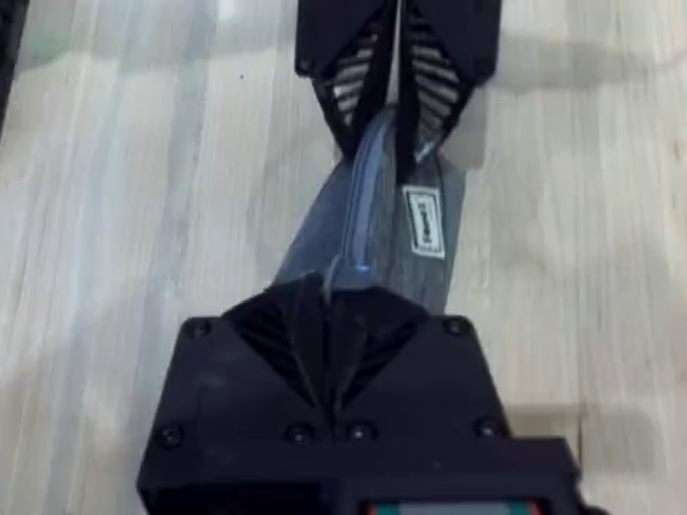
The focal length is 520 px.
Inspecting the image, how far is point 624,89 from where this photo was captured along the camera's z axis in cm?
31.0

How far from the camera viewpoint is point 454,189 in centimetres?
29.2

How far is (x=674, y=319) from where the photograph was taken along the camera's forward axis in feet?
0.919

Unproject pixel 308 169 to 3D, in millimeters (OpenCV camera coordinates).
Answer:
(-22, -55, 325)

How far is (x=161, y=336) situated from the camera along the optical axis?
1.034 feet

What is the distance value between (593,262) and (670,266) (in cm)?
3.8

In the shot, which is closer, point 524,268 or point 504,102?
point 524,268

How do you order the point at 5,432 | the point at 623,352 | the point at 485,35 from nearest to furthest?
the point at 485,35 < the point at 623,352 < the point at 5,432

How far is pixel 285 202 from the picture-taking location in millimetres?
322

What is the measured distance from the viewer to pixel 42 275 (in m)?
0.334

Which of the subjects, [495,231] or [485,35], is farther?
[495,231]

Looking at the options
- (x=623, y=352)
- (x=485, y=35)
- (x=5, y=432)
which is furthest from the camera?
(x=5, y=432)

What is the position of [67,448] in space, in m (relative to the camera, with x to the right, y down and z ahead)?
(-0.165, 0.115, 0.309)

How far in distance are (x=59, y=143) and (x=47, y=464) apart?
0.208m

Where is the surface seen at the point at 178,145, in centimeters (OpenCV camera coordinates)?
(-10.9, -7.4, 34.0)

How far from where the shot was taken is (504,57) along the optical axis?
32.3 cm

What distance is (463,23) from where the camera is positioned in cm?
21.9

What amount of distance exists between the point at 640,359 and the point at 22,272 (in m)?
0.372

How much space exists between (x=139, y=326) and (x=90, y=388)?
4.7 centimetres

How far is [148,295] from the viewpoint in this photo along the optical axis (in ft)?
1.055

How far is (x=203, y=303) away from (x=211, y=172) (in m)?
0.085

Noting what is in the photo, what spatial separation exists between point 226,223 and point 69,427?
155 millimetres

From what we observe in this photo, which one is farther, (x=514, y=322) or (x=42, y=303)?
(x=42, y=303)
